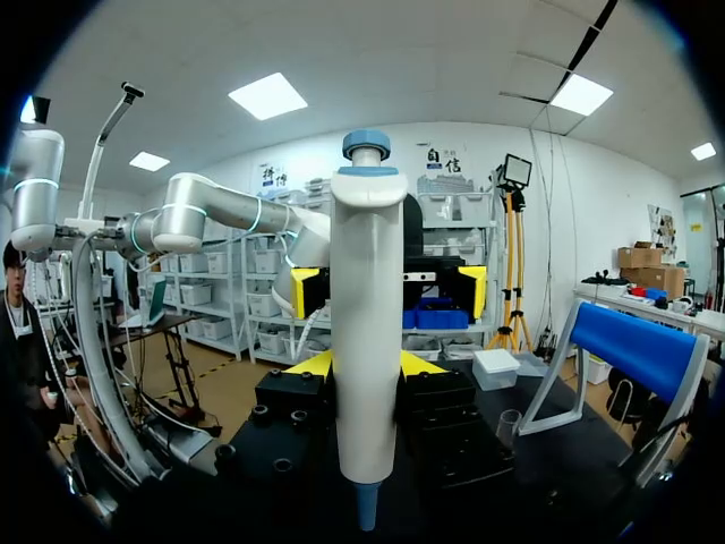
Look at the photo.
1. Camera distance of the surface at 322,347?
about 2.04m
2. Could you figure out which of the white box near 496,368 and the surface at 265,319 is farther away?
the surface at 265,319
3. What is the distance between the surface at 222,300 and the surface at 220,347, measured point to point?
about 0.73m
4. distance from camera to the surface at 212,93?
about 1.42m
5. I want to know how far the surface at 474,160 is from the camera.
about 2.21m
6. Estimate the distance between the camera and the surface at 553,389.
about 0.41m
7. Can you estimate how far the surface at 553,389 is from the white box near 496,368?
about 0.19m
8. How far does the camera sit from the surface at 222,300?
about 2.80m
